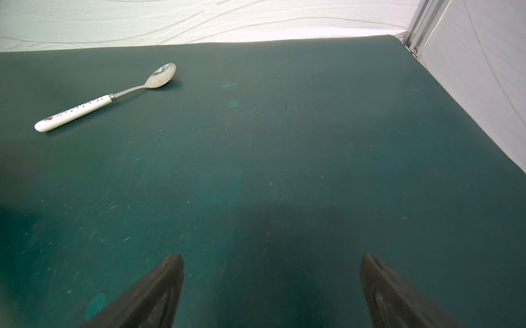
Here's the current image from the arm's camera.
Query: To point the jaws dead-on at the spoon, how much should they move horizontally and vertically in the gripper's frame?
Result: left by 170 millimeters, up by 73 millimeters
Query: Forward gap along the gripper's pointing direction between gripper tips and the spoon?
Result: about 256 millimeters
